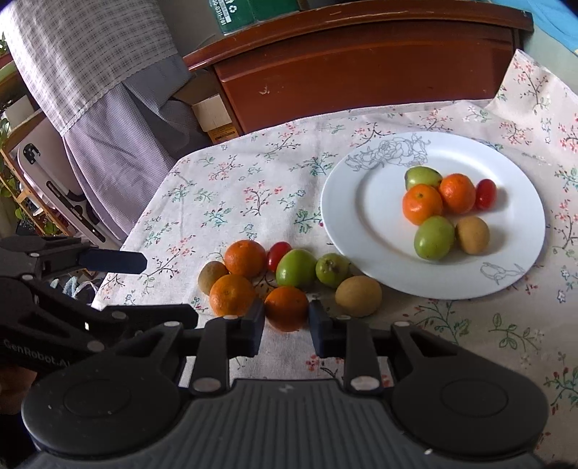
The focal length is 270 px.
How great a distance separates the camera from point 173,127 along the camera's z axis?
0.516 meters

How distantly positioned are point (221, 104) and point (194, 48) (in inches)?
14.51

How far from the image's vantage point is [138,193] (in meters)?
0.578

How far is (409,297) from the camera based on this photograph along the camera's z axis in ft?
0.533

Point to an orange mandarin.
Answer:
(287, 307)

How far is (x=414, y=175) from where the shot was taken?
0.202m

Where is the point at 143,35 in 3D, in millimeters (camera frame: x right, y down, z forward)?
(-319, -465, 404)

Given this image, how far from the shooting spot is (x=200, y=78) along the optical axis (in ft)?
1.989

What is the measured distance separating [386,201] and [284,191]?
0.359ft

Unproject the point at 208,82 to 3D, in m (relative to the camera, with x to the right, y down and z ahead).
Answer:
(-0.210, -0.439, 0.621)

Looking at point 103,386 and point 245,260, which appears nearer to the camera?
point 103,386

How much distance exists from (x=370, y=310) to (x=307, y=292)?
51 mm

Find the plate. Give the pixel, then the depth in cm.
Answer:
(361, 201), 23.0 cm

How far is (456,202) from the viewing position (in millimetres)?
175

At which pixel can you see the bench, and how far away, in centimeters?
[224,188], 33.5 centimeters

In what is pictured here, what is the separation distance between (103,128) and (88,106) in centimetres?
6.7

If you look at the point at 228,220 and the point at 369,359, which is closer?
the point at 369,359

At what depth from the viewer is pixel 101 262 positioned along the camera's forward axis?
0.570 feet

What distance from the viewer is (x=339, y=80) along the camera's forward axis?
30.8 cm

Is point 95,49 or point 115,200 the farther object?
point 115,200
